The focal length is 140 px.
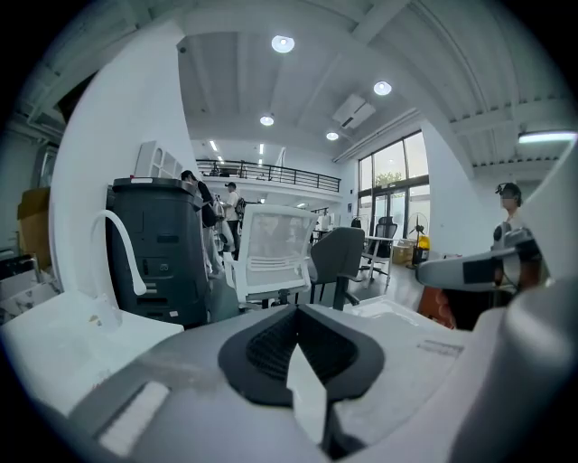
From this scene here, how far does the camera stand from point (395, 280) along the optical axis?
201.9 cm

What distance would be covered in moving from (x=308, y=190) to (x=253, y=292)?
5.581 meters

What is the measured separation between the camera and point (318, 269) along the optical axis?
875 mm

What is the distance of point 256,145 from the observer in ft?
17.046

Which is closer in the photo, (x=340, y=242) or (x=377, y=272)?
(x=340, y=242)

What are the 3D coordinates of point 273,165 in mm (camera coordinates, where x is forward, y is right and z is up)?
(6010, -860, 3284)

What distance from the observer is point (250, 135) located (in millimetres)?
4707

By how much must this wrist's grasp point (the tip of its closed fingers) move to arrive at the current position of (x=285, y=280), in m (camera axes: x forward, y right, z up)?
(0.703, -0.042, -0.233)

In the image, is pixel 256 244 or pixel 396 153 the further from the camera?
pixel 396 153

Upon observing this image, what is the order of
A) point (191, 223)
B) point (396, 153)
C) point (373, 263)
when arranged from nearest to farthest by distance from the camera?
point (191, 223), point (373, 263), point (396, 153)

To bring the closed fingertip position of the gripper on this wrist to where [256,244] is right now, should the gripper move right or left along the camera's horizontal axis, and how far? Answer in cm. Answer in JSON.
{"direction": "left", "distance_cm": 19.3}

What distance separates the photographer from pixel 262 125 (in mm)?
4567

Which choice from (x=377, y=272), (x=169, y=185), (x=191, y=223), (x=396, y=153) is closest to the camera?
(x=169, y=185)

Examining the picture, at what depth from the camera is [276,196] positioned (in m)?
5.882

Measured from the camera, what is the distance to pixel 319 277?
88.3 cm

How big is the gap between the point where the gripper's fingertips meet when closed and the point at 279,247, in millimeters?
678

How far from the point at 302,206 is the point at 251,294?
6.245 m

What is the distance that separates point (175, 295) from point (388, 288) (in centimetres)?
247.2

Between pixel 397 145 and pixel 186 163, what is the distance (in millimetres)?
6444

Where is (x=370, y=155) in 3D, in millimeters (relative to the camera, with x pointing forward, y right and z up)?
(4787, 3335, 3338)

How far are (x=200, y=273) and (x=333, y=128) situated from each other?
6333mm

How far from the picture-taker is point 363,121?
12.997 ft

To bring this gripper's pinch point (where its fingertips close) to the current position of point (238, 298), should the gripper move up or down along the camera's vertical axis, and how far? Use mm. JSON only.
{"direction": "down", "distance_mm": 278}

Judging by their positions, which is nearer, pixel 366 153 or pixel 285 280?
pixel 285 280

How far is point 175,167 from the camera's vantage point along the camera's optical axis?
1.913 meters

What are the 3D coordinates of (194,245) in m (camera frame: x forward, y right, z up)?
(0.752, -0.609, -0.070)

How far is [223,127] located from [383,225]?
6.252m
